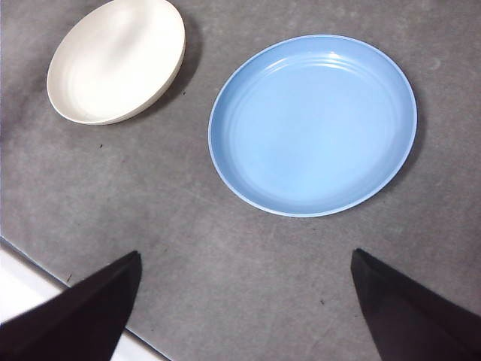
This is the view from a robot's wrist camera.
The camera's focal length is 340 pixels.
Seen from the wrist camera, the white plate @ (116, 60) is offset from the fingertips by 6.9 inches left.
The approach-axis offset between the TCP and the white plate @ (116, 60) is 15.2 inches.
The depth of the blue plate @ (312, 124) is 13.8 inches.
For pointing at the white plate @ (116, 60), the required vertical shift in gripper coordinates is up.
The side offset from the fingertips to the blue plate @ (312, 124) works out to 2.7 inches right.
